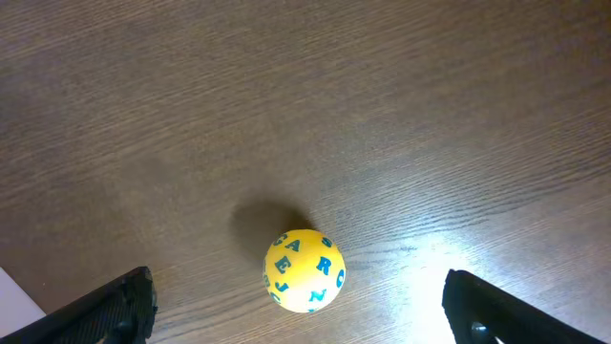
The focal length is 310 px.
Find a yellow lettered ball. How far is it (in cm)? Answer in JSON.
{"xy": [304, 268], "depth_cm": 22.7}
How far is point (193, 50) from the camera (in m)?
0.25
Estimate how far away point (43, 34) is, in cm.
24.0
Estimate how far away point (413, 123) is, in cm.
28.1
